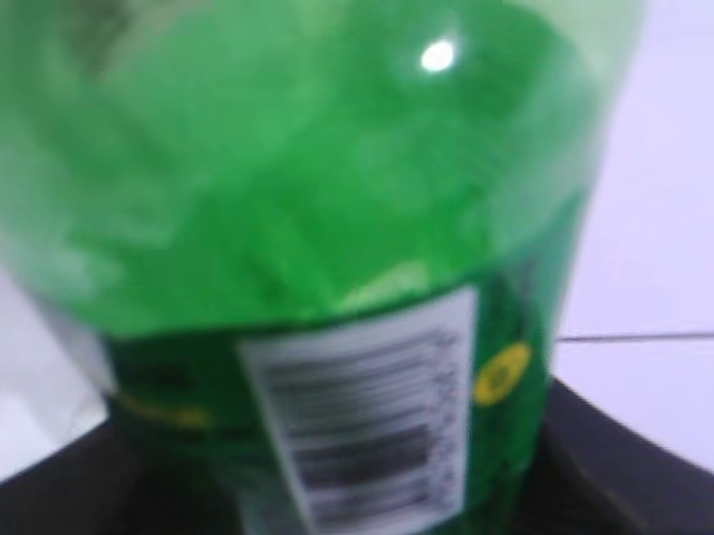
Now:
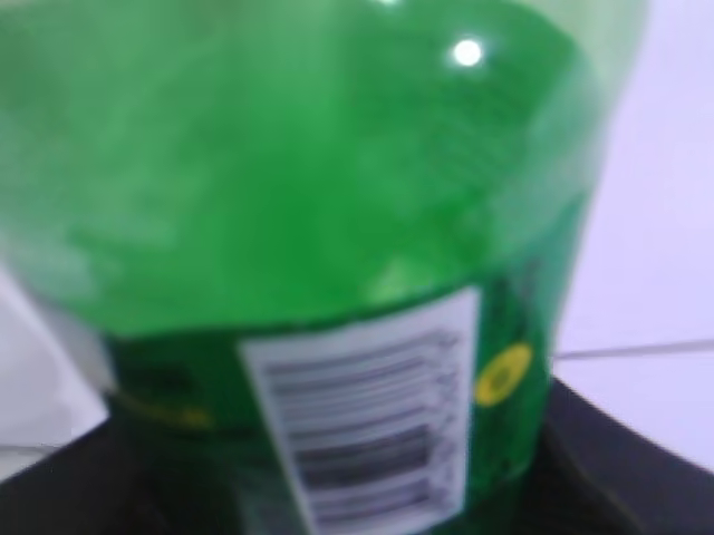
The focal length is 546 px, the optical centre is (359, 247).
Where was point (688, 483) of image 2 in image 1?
on the gripper
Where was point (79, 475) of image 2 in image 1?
on the gripper
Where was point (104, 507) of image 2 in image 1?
on the gripper
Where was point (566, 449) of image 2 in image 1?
on the gripper
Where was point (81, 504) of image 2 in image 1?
on the gripper
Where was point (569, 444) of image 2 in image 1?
on the gripper
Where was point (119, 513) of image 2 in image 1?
on the gripper
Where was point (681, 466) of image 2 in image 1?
on the gripper
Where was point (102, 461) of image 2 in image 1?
on the gripper
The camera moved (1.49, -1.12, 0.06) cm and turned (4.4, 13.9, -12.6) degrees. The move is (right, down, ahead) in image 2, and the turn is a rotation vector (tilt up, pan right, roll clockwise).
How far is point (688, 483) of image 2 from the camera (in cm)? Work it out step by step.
Match in image 1: it moves with the camera, so can't triangulate
Estimated depth ≈ 6.3 cm
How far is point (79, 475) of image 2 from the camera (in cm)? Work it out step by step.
Match in image 1: it moves with the camera, so can't triangulate
Estimated depth ≈ 6.7 cm
